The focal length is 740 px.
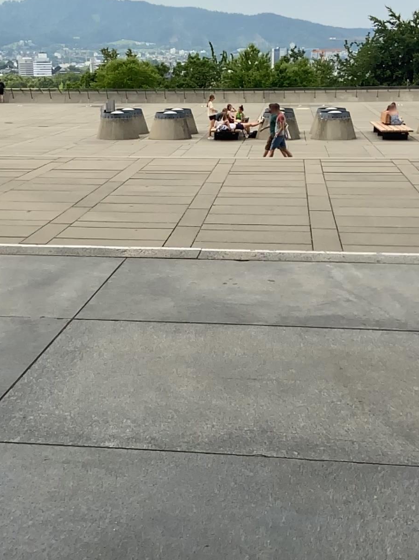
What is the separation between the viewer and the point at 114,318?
13.4ft

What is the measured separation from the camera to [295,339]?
12.4 ft

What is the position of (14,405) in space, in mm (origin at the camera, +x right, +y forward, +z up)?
(-793, 3019, -509)

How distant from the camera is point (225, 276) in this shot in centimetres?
491

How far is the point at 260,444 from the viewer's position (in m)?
2.74

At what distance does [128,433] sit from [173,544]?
701mm

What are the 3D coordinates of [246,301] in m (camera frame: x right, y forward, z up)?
(0.22, 4.40, -0.13)

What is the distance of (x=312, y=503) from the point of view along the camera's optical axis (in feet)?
7.79

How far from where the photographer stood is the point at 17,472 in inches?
100

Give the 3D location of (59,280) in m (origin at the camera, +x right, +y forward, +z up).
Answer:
(-0.98, 4.80, 0.00)

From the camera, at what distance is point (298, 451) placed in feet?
8.84

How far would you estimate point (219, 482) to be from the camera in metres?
2.49

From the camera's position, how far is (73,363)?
11.3 ft
